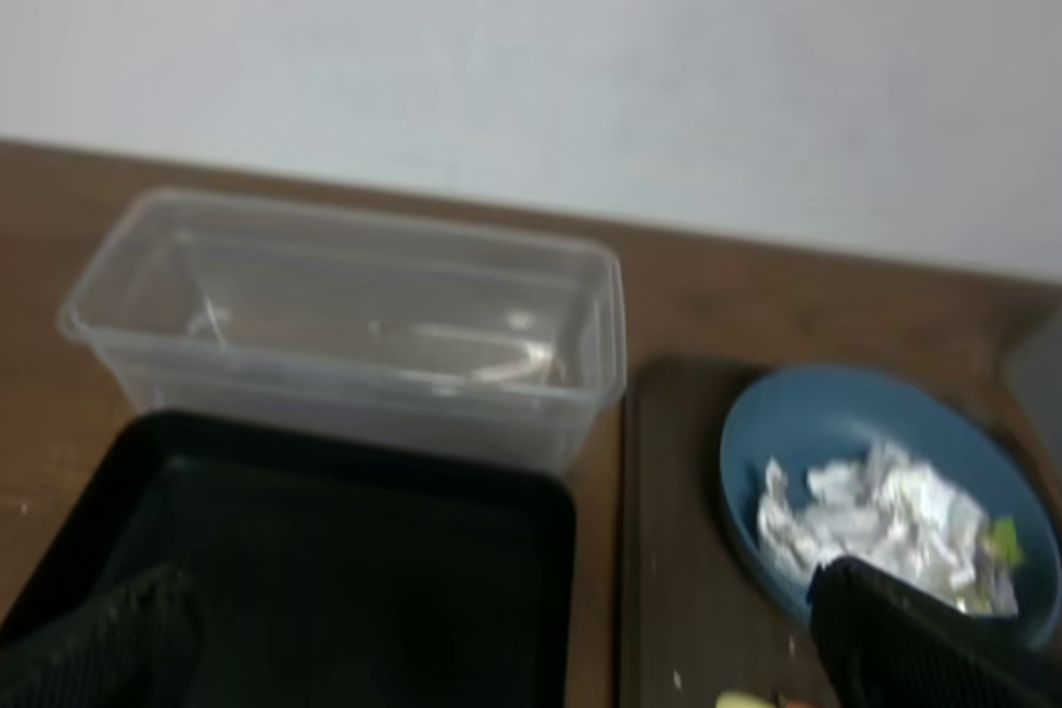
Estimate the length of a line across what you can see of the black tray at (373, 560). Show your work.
True size ≈ 27.2 cm
Edge pixels: (53, 545), (567, 633)
Size in the image = √((567 − 53)² + (633 − 545)²) = 521 px
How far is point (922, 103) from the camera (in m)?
0.515
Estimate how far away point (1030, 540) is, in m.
0.389
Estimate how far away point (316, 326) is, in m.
0.495
